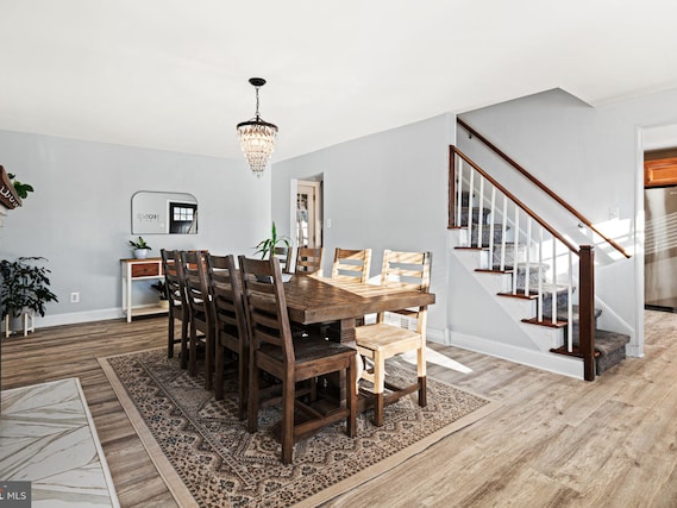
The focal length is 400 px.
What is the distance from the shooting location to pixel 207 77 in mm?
3116

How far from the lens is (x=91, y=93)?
11.3 feet

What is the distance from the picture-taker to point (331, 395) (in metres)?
2.43

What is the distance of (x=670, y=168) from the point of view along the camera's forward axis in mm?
5781

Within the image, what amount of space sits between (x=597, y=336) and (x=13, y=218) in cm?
631

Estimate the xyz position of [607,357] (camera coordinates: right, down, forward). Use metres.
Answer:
(2.18, 0.84, 3.30)

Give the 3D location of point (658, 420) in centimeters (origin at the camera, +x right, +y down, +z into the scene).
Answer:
(192, 100, 244)

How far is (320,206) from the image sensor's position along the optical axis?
24.3 feet

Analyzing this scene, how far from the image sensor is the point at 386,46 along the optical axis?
2.63 m

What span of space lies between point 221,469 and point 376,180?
371 centimetres

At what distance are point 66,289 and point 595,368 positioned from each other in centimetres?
574

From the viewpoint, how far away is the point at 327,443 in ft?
6.97

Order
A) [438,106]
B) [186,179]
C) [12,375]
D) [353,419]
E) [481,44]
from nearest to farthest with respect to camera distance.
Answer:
[353,419] < [481,44] < [12,375] < [438,106] < [186,179]

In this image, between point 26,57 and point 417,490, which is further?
point 26,57

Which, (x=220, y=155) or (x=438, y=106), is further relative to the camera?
(x=220, y=155)

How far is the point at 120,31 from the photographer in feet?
7.92

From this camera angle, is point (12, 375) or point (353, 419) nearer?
point (353, 419)

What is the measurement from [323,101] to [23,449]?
3.32 meters

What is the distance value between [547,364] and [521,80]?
2.31m

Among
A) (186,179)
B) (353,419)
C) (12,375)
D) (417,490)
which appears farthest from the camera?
(186,179)

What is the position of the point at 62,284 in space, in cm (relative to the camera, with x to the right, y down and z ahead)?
(-346, 39, 493)

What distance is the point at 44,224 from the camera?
4.79 meters

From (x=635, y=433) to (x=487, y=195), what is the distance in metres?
3.07
